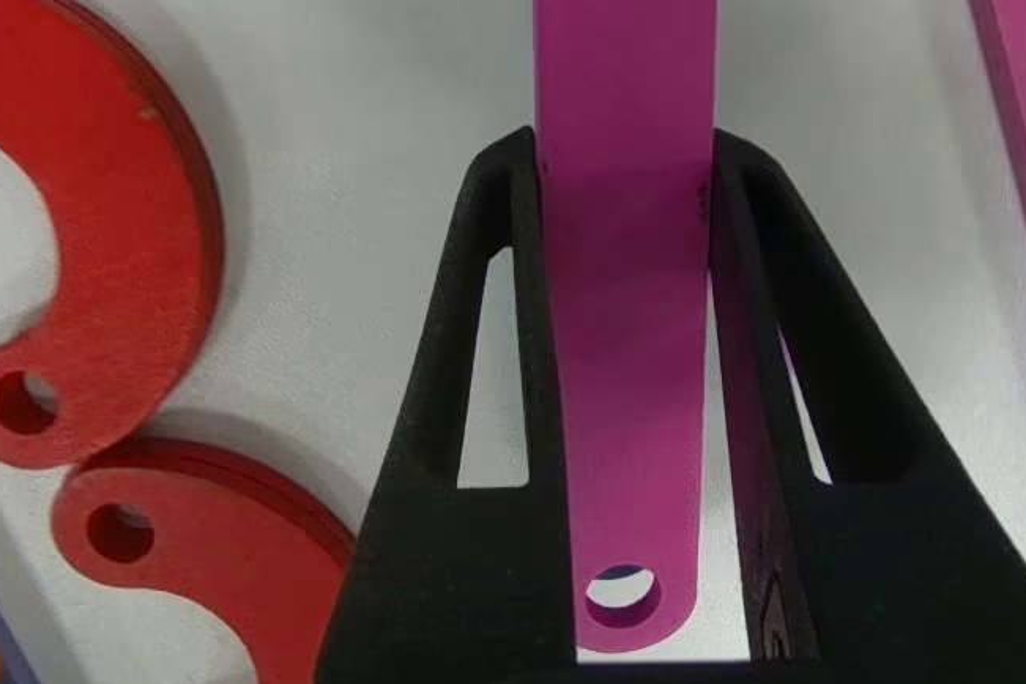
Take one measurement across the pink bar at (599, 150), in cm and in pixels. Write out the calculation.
True size: about 2.0 cm
Edges: (536, 150), (713, 150)
Size in pixels = 713 - 536 = 177 px
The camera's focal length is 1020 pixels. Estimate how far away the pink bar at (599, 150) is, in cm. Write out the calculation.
Depth = focal length * true size / size in pixels = 1020 * 2.0 / 177 = 11.5 cm
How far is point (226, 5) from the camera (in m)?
0.133
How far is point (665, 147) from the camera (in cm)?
11.4
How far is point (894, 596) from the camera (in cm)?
7.0
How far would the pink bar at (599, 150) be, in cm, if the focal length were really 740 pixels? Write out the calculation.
Depth = focal length * true size / size in pixels = 740 * 2.0 / 177 = 8.4 cm
